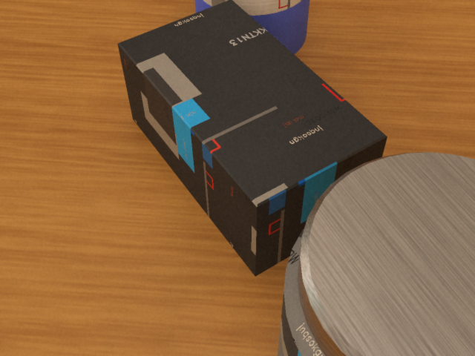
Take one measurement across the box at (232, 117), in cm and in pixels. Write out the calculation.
True size ~ 9.0 cm
Edges: (178, 177), (292, 53)
Apparent size = sqrt((292 - 178)**2 + (177 - 53)**2) = 168 px
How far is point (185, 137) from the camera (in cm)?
29.2
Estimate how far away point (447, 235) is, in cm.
16.1
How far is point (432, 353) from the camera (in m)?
0.140
